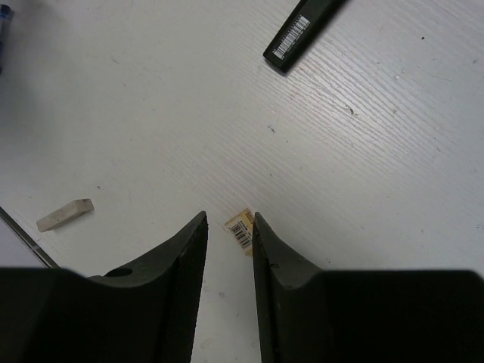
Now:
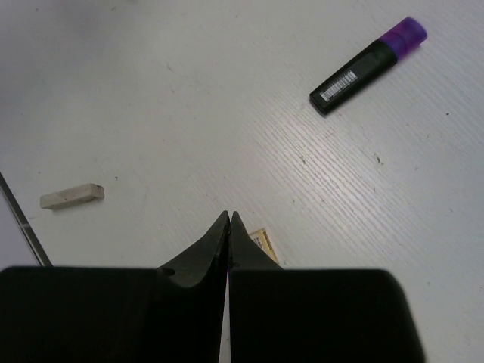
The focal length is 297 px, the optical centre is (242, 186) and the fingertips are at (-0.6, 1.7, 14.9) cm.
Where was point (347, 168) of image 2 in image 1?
[319, 127]
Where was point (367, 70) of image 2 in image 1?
[319, 10]
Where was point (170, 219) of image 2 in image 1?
[158, 216]
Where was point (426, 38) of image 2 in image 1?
out of view
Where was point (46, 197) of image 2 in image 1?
[41, 222]
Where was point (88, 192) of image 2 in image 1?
[75, 210]
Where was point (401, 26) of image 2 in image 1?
out of view
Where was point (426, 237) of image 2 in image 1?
[415, 183]
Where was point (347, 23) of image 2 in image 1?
out of view
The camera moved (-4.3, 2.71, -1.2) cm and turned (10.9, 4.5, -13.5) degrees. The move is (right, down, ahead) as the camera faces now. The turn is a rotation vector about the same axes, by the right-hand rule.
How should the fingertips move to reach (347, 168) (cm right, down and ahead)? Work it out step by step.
Match in image 1: (319, 127)
Lens distortion: small
Corrected for the turn = (319, 127) rotated by (-10.9, -4.5, 13.5) degrees = (299, 200)
Parallax in x = 299 - 347 = -48 px
Pixels from centre = 299 - 242 = 57 px
Depth = (focal length * move right - pixels from centre * move ahead) / parallax = (297 * (-4.3) - 57 * (-1.2)) / (-48) = (-1277.1 - (-68.4)) / (-48) = -1208.7 / (-48) = 25.2 cm
Right of the camera = (x - centre x) * depth / focal length = (347 - 242) * 25.2 / 297 = 8.9 cm
Down from the camera = (y - centre y) * depth / focal length = (168 - 186) * 25.2 / 297 = -1.5 cm
From the fingertips = (right, down, depth) - fingertips = (8.9, -1.5, 25.2) - (-0.6, 1.7, 14.9) = (9.5, -3.2, 10.3) cm
Would the fingertips close on that exact spot? no
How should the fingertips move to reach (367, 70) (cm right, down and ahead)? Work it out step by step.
Match in image 1: (319, 10)
Lens distortion: small
Corrected for the turn = (319, 10) rotated by (-10.9, -4.5, 13.5) degrees = (318, 99)
Parallax in x = 318 - 367 = -49 px
Pixels from centre = 318 - 242 = 76 px
Depth = (focal length * move right - pixels from centre * move ahead) / parallax = (297 * (-4.3) - 76 * (-1.2)) / (-49) = (-1277.1 - (-91.2)) / (-49) = -1185.9 / (-49) = 24.2 cm
Right of the camera = (x - centre x) * depth / focal length = (367 - 242) * 24.2 / 297 = 10.2 cm
Down from the camera = (y - centre y) * depth / focal length = (70 - 186) * 24.2 / 297 = -9.5 cm
From the fingertips = (right, down, depth) - fingertips = (10.2, -9.5, 24.2) - (-0.6, 1.7, 14.9) = (10.8, -11.2, 9.3) cm
Would the fingertips close on that exact spot? no
